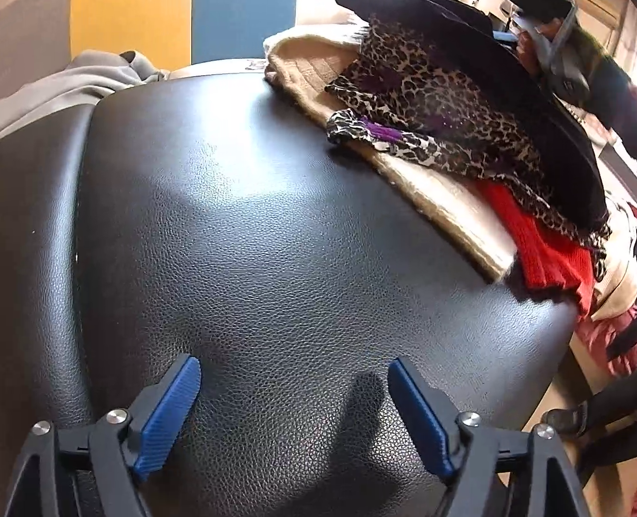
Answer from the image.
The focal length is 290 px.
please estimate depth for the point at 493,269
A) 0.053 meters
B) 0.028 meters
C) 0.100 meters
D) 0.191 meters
D) 0.191 meters
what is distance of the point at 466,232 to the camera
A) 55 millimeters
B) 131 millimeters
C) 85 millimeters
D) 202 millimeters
D) 202 millimeters
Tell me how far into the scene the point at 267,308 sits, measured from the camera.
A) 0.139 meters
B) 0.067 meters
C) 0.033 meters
A) 0.139 meters
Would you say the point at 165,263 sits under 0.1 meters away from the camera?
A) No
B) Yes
A) No
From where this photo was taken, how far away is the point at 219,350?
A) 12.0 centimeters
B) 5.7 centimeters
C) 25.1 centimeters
A) 12.0 centimeters
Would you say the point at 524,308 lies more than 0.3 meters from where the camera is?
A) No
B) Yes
A) No
